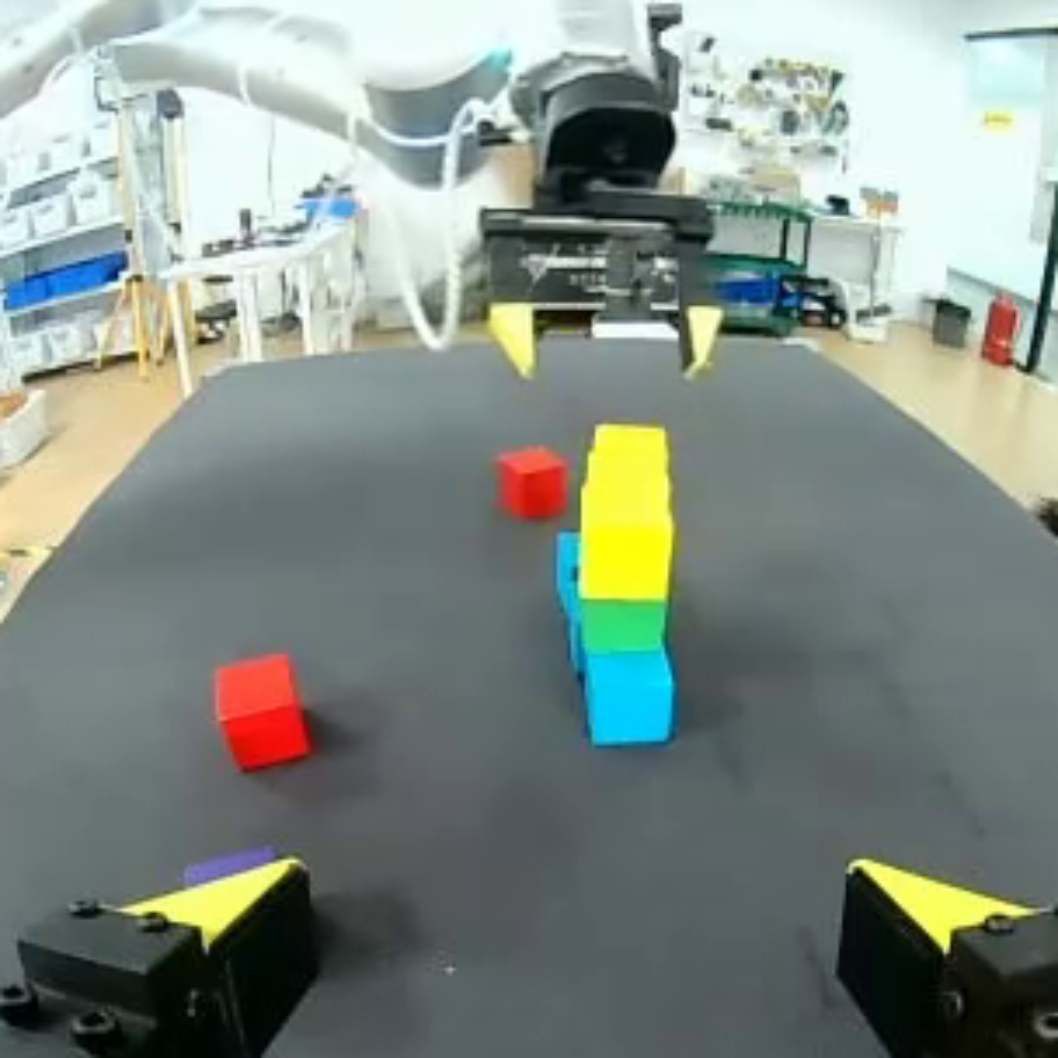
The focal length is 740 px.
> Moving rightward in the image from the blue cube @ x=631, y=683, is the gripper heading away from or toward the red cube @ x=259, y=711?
Away from.
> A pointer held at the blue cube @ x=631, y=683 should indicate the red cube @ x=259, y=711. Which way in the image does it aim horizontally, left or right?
Left.
